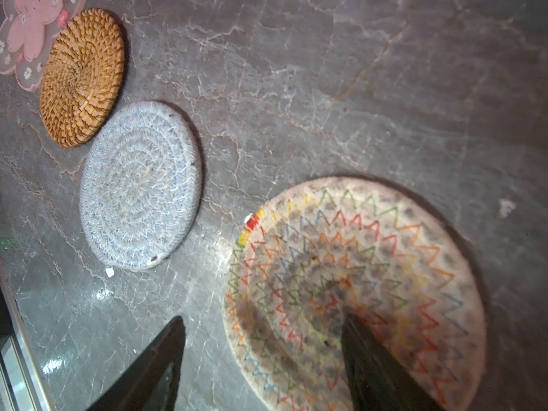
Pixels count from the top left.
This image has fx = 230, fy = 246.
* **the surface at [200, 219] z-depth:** 0.135 m.
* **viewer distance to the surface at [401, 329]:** 0.095 m.
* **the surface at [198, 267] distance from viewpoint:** 0.134 m.
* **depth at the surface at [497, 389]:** 0.089 m.
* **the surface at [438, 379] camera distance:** 0.090 m.
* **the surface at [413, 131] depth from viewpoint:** 0.101 m.
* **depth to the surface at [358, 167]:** 0.107 m.
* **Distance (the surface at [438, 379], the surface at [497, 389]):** 0.019 m.
